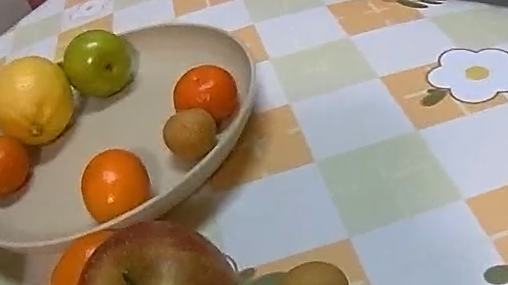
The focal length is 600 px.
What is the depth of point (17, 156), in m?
0.33
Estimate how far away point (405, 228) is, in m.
0.26
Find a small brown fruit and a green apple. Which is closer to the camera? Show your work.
Small brown fruit: at (190, 130), depth: about 30.4 cm
Green apple: at (97, 62), depth: about 36.4 cm
Comparison: 30.4 < 36.4
Answer: small brown fruit
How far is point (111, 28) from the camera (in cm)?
48.1
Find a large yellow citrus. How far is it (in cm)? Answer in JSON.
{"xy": [30, 99], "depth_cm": 33.5}
